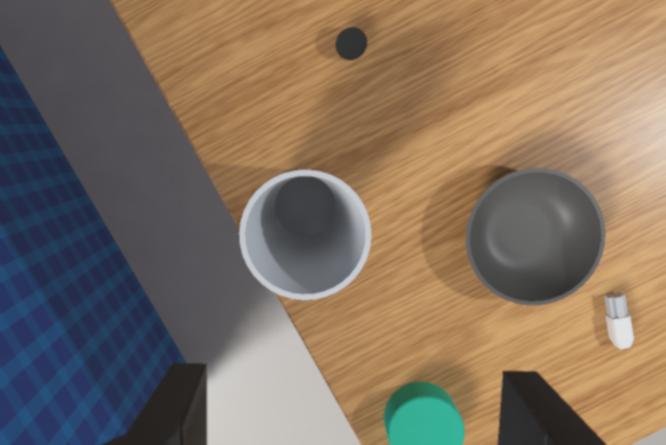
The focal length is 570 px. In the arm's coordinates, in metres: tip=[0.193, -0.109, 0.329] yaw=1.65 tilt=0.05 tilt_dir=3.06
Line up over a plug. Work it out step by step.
Plug: pixel (618, 321)
Spot straight below the gripper: (319, 203)
Gap right in the picture: about 0.217 m
Gap up in the picture: about -0.080 m
Picture right, in the arm's axes = (cos(yaw), sin(yaw)) = (cos(1.65), sin(1.65)) = (-0.079, 0.997)
Picture up, in the arm's axes = (-sin(yaw), cos(yaw)) = (-0.997, -0.079)
Move = gap right * picture right + gap up * picture up = 0.217 * (-0.079, 0.997) + (-0.080) * (-0.997, -0.079) = (0.063, 0.223) m
Goal = tip + move = (0.193, -0.109) + (0.063, 0.223) = (0.256, 0.114) m
Length of the move = sqrt(0.063^2 + 0.223^2) = 0.232 m
Lined up before moving (within 0.02 m)? 0.232 >= 0.02, so no
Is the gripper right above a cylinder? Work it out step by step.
Cylinder: pixel (423, 417)
Spot straight below the gripper: (319, 203)
Gap right in the picture: about 0.077 m
Gap up in the picture: about -0.150 m
Picture right, in the arm's axes = (cos(yaw), sin(yaw)) = (cos(1.65), sin(1.65)) = (-0.079, 0.997)
Picture up, in the arm's axes = (-sin(yaw), cos(yaw)) = (-0.997, -0.079)
Move = gap right * picture right + gap up * picture up = 0.077 * (-0.079, 0.997) + (-0.150) * (-0.997, -0.079) = (0.143, 0.089) m
Goal = tip + move = (0.193, -0.109) + (0.143, 0.089) = (0.336, -0.020) m
Length of the move = sqrt(0.143^2 + 0.089^2) = 0.168 m
Lined up (within 0.02 m)? 0.168 >= 0.02, so no
